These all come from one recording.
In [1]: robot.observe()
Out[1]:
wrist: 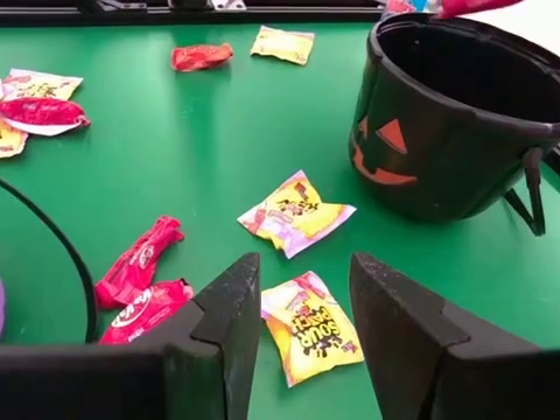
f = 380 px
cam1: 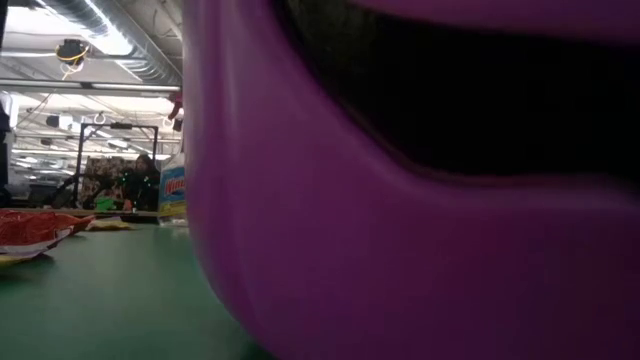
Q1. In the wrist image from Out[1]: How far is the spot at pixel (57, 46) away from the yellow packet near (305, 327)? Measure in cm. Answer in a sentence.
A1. That's roughly 48.7 cm.

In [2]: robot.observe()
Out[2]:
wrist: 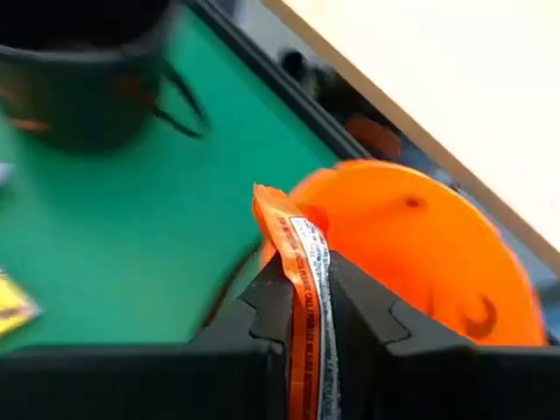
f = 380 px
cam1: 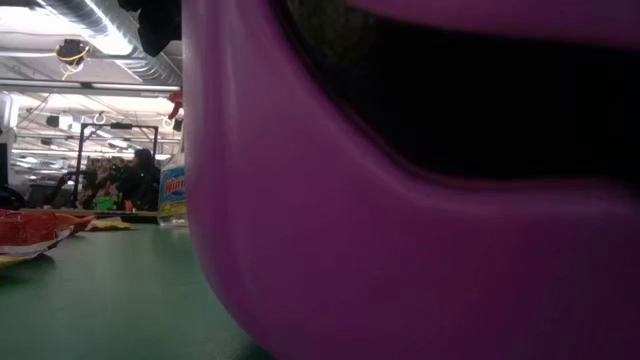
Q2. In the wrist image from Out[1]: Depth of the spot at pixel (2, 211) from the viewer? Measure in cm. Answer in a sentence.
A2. It's roughly 30.9 cm from the lens.

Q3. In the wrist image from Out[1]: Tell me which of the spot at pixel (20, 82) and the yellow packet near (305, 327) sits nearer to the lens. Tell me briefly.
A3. Going with the yellow packet near (305, 327).

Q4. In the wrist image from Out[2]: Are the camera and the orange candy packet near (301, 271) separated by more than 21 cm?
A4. no

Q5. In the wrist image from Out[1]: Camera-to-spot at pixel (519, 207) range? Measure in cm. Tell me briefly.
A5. 38.8 cm.

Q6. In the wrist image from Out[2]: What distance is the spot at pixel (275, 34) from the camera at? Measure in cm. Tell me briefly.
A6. About 51.8 cm from the camera.

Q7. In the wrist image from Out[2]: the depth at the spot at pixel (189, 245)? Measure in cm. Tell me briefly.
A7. Somewhere near 33.7 cm.

